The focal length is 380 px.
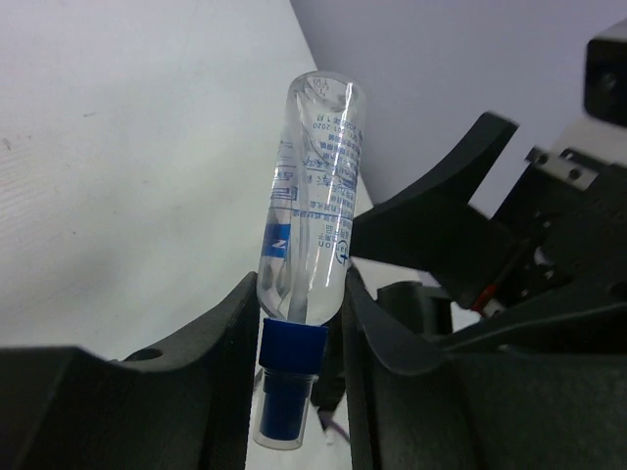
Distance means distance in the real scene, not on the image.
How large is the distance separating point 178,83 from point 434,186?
0.929 feet

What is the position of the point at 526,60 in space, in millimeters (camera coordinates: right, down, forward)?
(285, -245, 520)

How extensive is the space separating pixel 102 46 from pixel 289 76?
0.876 ft

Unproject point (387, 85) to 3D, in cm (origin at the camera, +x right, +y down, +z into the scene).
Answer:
(10.8, -24.4, 60.9)

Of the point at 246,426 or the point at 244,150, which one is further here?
the point at 244,150

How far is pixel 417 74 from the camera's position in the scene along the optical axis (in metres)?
0.584

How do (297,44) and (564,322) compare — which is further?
(297,44)

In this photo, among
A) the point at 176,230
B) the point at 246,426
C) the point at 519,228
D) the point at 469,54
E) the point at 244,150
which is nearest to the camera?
the point at 246,426

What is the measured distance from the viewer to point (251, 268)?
1.305 feet

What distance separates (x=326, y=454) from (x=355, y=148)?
15.96 inches

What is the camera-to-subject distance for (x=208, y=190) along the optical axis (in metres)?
0.371

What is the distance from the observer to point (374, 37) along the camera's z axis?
1.917 ft

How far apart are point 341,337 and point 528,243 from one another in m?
0.289

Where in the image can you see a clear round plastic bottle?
[312,196]

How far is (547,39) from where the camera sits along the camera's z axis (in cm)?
50.1

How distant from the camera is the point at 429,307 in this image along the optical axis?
39.7 cm

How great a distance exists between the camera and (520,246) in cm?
19.4

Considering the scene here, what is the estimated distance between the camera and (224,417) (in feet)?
0.288
